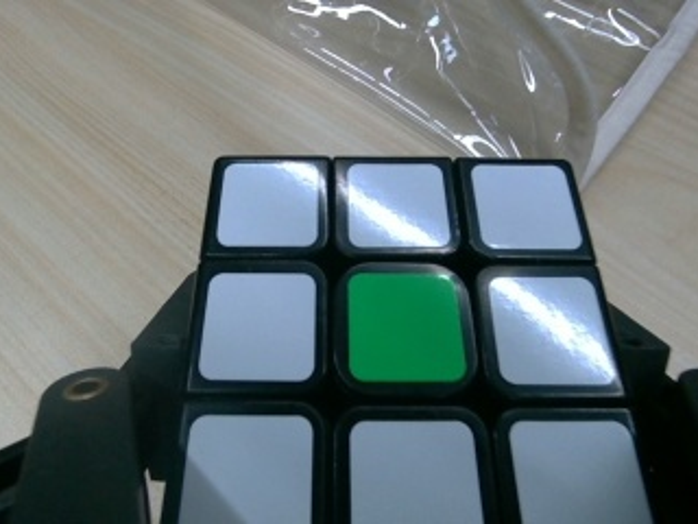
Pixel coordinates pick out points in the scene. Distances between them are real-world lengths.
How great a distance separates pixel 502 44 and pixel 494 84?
24mm

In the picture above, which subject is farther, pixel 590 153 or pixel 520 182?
pixel 590 153

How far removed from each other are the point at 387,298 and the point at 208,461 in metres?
0.033

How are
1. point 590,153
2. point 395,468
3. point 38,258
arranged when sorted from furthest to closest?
point 590,153 > point 38,258 > point 395,468

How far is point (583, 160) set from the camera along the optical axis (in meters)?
0.171

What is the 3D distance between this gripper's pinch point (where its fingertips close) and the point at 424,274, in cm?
4.0

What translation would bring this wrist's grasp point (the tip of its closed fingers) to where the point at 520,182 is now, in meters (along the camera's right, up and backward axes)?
(0.024, 0.020, 0.030)

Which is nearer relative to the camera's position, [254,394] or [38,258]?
[254,394]

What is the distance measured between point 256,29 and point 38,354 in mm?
152

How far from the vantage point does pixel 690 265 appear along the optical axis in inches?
6.06

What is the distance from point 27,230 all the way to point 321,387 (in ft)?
0.456

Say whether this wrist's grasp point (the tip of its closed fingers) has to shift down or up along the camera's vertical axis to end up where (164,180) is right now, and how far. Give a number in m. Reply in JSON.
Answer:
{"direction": "up", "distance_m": 0.035}

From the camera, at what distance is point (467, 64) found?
19.2 cm

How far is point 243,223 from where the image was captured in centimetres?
7.7

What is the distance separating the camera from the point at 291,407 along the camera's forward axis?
6.4 cm

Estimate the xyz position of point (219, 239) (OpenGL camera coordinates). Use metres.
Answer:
(-0.021, 0.004, -0.075)

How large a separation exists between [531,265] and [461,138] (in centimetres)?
11.1

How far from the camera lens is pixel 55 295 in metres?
0.144

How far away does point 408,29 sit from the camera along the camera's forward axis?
201 mm

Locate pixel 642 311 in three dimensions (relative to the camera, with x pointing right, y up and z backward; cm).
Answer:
(8.9, -1.5, -14.6)

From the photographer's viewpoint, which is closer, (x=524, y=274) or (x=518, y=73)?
(x=524, y=274)

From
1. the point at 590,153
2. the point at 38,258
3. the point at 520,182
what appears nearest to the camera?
the point at 520,182

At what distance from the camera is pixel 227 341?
68 millimetres

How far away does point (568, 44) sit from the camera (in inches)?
7.81

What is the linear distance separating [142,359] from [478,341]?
5.1 cm

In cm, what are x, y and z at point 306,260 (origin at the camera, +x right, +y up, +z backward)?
(-0.7, 0.0, -7.5)

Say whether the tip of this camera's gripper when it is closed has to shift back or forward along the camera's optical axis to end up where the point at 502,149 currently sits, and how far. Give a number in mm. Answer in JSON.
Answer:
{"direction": "forward", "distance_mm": 61}
